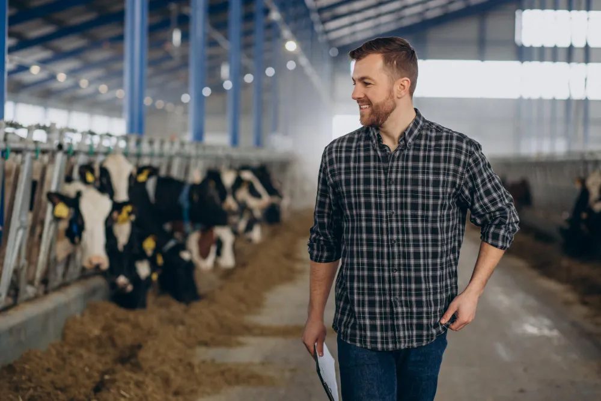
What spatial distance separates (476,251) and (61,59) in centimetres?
1900

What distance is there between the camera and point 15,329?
179 inches

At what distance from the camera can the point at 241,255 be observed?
973 centimetres

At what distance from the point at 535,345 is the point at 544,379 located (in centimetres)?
102

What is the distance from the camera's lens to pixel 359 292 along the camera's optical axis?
2.52 metres

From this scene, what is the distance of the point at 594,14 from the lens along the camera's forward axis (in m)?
25.1

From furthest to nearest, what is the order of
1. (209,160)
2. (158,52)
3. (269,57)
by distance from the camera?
1. (269,57)
2. (158,52)
3. (209,160)

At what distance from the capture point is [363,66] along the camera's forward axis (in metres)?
2.48

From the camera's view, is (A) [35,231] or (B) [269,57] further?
(B) [269,57]

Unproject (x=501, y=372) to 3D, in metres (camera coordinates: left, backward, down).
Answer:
(-1.40, -5.33, 1.20)

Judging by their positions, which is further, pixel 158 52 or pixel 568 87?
pixel 158 52

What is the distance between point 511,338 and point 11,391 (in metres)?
4.06

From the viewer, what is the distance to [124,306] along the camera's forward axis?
6.04 m

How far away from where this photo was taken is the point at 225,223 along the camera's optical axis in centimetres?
714

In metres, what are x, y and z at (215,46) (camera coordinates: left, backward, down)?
(3.22, -29.02, -5.83)

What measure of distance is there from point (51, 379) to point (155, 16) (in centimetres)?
1926

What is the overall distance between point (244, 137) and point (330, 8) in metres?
13.4

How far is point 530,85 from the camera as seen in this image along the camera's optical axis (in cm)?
3319

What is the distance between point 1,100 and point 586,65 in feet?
66.0

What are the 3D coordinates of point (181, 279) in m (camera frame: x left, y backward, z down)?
(1.04, -6.66, 0.69)

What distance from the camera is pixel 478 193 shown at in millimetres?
2510

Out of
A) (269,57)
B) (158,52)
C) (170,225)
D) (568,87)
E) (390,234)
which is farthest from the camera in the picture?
(269,57)

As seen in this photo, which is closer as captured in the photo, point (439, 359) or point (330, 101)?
point (439, 359)
